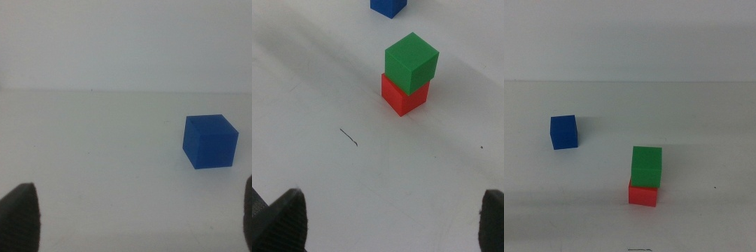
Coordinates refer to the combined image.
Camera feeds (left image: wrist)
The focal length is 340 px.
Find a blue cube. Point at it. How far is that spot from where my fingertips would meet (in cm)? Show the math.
Where the fingertips would meet: pixel (144, 205), depth ≈ 11.9 cm
Blue cube: pixel (210, 141), depth ≈ 42.2 cm
Ahead = object depth - fingertip depth = 42.2 - 11.9 = 30.3 cm
Right of the fingertips ≈ 9.2 cm
Down from the fingertips ≈ -0.1 cm
Distance = √(ahead² + right² + down²) = √(30.3² + 9.2² + (-0.1)²) = 31.7 cm
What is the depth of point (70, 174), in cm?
43.0
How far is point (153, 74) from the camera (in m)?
0.658
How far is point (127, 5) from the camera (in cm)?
59.4
